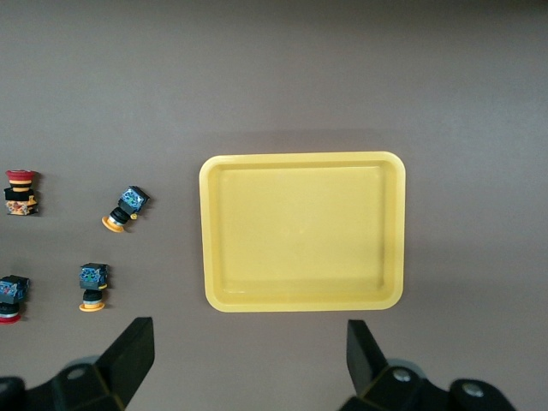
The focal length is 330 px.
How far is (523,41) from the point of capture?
1.739 feet

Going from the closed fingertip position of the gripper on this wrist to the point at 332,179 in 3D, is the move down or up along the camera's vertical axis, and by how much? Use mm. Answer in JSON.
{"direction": "up", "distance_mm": 106}

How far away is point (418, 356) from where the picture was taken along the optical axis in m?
0.595

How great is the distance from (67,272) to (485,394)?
0.669m

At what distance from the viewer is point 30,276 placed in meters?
0.597

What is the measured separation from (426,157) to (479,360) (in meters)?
0.382

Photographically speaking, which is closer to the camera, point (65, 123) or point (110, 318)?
point (65, 123)

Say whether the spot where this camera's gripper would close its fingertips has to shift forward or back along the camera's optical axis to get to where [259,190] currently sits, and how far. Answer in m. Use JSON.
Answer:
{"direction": "forward", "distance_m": 0.404}

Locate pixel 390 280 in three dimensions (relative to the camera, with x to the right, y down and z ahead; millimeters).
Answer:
(196, 127, 569)

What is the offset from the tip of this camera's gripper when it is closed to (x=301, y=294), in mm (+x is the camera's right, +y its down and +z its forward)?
(56, 96, 420)

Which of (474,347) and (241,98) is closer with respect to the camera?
(241,98)

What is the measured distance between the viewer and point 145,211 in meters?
0.578

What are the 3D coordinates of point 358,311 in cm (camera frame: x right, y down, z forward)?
(14.6, 18.6, 58.8)

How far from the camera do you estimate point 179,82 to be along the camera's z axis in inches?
21.68

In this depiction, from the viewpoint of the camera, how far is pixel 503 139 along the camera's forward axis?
1.800 feet

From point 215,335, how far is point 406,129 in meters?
0.491

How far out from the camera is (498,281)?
57.6 cm

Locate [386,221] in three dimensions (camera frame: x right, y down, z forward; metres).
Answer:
(0.189, 0.025, 0.566)

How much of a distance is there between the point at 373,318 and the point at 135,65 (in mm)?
598

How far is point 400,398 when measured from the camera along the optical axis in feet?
0.309

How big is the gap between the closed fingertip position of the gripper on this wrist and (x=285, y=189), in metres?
0.414

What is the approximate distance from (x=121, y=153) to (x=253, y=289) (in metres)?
0.330

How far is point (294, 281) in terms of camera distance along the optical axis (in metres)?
0.586

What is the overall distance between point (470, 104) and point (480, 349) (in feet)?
1.416

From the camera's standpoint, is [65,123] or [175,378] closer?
[65,123]
